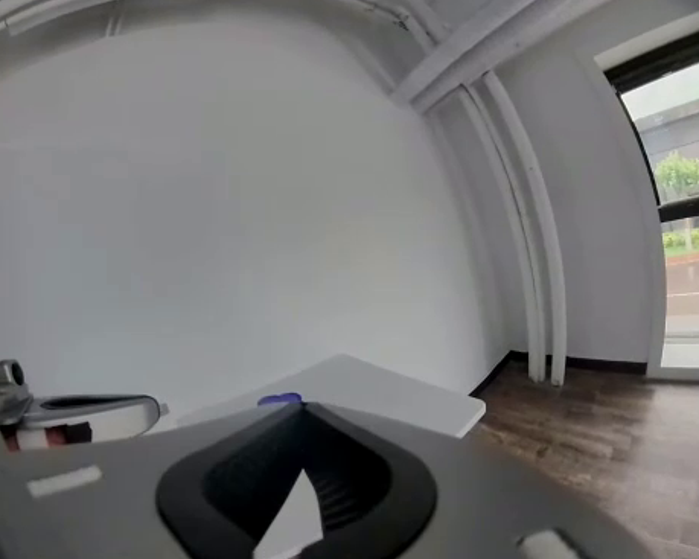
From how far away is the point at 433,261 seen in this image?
124.0 centimetres

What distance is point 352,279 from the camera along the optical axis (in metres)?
0.95

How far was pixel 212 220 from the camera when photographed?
2.257 feet

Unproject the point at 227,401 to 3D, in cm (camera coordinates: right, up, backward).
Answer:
(-39.8, -41.2, -64.0)

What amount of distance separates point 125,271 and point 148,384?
37.7cm

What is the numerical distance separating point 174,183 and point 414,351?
1.25 meters

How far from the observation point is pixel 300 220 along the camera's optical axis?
86.3 centimetres

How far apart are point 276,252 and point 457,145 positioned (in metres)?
1.53

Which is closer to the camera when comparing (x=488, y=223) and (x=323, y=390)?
(x=323, y=390)

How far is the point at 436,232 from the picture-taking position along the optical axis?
1.28 metres

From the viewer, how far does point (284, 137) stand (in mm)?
866

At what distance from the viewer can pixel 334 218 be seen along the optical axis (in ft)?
3.09

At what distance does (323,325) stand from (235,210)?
1.758 feet

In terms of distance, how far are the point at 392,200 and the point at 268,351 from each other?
2.952 feet

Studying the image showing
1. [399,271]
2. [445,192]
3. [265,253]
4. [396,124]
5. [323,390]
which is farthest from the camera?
[445,192]

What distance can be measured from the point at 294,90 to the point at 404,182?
0.72 meters

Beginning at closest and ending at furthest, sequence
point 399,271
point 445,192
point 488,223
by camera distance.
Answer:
point 399,271 < point 445,192 < point 488,223

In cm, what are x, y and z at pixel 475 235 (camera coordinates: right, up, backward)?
(87.4, 30.5, -152.9)

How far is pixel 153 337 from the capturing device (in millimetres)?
546

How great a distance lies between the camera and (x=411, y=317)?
43.78 inches

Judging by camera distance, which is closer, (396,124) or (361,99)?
(361,99)

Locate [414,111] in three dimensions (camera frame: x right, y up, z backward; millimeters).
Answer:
(476, 1126, -1387)

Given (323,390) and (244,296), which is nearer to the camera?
(323,390)
